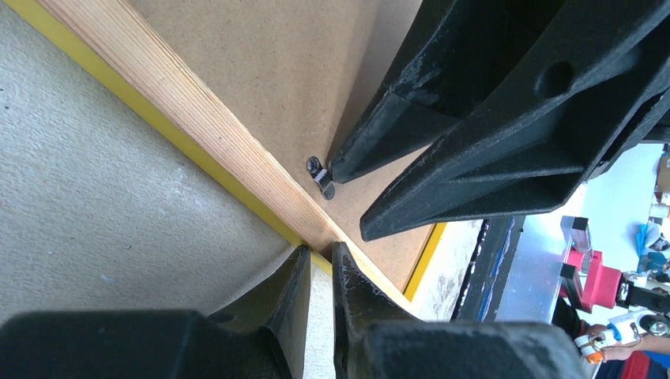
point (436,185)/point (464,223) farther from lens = point (464,223)
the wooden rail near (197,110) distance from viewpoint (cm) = 9.7
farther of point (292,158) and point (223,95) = point (292,158)
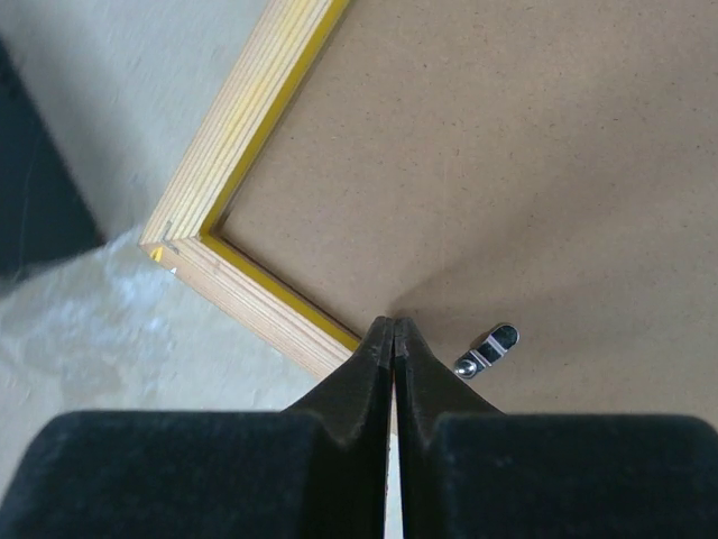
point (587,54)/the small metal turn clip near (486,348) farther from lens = small metal turn clip near (486,348)
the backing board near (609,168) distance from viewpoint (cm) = 13.3
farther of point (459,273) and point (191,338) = point (191,338)
